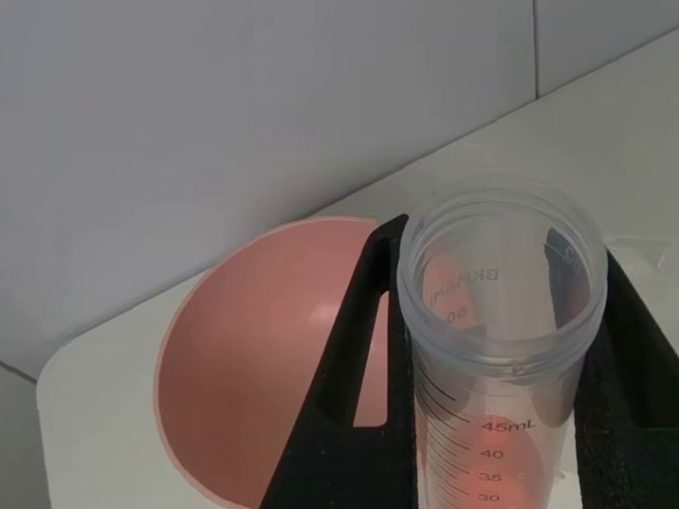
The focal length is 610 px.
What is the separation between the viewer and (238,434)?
32.7 centimetres

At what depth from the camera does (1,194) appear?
33.5cm

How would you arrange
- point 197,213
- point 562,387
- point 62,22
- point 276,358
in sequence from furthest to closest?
1. point 197,213
2. point 276,358
3. point 62,22
4. point 562,387

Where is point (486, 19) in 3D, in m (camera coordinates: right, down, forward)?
(0.090, -0.143, 0.364)

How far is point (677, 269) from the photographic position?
1.091ft

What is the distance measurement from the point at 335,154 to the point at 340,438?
13.23 inches

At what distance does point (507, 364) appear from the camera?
0.087 m

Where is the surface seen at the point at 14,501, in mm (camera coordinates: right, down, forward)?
(-260, 201, 536)

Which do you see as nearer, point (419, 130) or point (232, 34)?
point (232, 34)

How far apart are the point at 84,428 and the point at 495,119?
337 mm

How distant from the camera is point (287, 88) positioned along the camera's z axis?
35.0 cm

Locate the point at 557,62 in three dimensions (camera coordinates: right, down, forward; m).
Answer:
(0.152, -0.135, 0.410)

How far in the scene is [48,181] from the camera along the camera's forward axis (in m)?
0.339

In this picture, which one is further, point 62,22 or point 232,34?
point 232,34

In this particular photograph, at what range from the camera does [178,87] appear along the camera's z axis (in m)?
0.327

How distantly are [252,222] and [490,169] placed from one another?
16.4cm

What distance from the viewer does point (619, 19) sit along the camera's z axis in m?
0.403

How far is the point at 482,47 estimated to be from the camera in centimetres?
37.9

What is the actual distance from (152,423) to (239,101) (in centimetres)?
19.6

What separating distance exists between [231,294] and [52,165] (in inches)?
4.32

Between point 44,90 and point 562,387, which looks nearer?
point 562,387

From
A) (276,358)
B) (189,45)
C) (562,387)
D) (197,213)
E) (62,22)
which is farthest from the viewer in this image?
(197,213)
